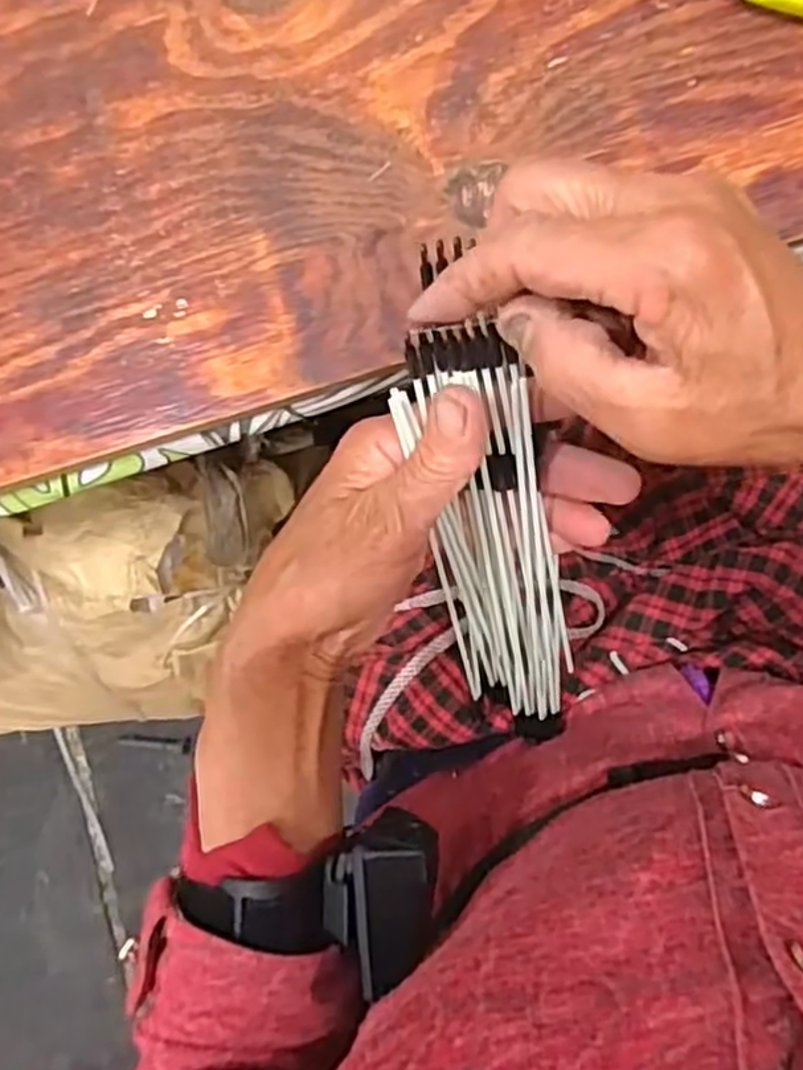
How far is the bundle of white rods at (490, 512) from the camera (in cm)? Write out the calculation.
Endpoints: (458, 322), (528, 737)
True size ≈ 18.2 cm
Size in the image = √((528 - 458)² + (737 - 322)²) = 421 px
Focal length ≈ 850 px
Distance from the camera = focal length × true size / size in the image = 850 × 18.2 / 421 = 36.7 cm
